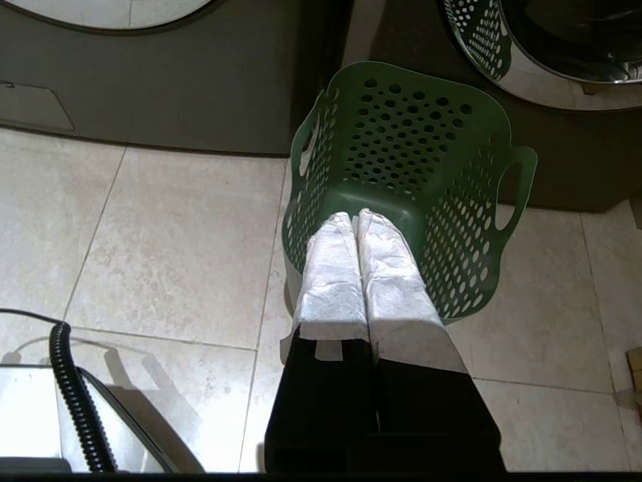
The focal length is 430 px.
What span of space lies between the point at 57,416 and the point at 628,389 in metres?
0.956

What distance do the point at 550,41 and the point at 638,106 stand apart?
0.191m

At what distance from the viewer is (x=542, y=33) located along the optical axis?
0.589m

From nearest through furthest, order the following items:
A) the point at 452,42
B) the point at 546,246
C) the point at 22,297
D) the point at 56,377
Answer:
the point at 56,377 < the point at 452,42 < the point at 22,297 < the point at 546,246

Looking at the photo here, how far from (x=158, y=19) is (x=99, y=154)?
1.250ft

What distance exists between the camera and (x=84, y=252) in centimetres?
80.5

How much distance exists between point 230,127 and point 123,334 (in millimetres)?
432

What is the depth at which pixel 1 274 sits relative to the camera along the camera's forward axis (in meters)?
0.770

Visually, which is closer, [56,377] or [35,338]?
[56,377]

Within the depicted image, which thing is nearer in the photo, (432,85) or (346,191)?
(432,85)

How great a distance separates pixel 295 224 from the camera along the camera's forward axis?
60.5 cm

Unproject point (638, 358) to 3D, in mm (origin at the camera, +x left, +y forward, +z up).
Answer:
(-605, 816, -223)

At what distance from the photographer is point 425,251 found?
33.74 inches

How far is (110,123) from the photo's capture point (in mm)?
843

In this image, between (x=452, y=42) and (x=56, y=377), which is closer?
(x=56, y=377)

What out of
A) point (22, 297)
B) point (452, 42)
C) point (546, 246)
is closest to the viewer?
point (452, 42)

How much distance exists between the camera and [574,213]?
3.214 feet

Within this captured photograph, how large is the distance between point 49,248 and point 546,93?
0.894 metres

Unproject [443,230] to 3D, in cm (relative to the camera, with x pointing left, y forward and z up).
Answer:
(-22.0, 78.4, 1.9)

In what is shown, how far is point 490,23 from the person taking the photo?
570 mm

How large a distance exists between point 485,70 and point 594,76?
0.507 ft

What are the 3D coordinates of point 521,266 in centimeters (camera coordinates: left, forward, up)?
(-42.0, 90.4, -5.2)

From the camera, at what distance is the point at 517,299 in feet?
2.859
